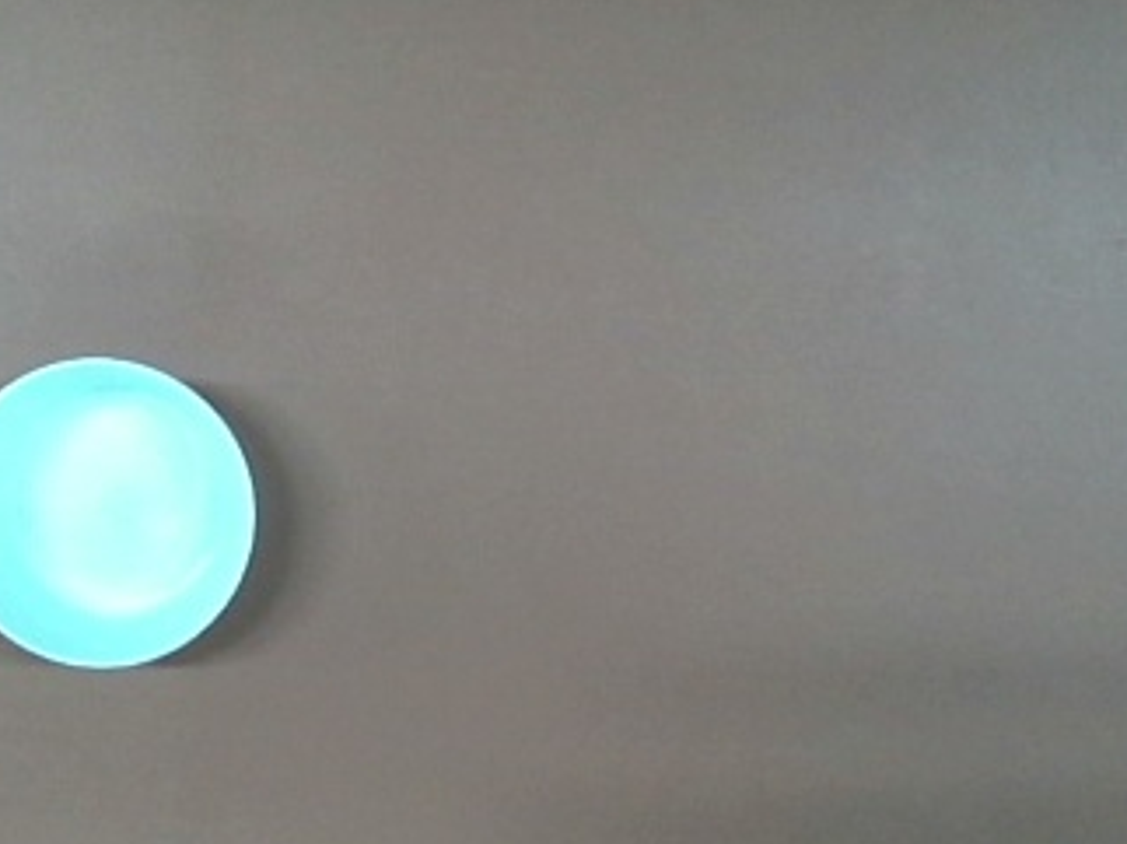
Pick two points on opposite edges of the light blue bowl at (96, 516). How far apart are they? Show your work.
Real span ≈ 12.2 cm
Edges: (99, 358), (99, 667)
Apparent span = 667 − 358 = 309 px
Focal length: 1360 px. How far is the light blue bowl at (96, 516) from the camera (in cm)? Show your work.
Distance from the camera = focal length × real span / apparent span = 1360 × 12.2 / 309 = 53.7 cm
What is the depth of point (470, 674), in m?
0.57
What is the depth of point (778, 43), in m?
0.55
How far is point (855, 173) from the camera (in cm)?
55.6
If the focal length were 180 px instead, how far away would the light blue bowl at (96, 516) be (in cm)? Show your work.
Distance from the camera = focal length × real span / apparent span = 180 × 12.2 / 309 = 7.1 cm
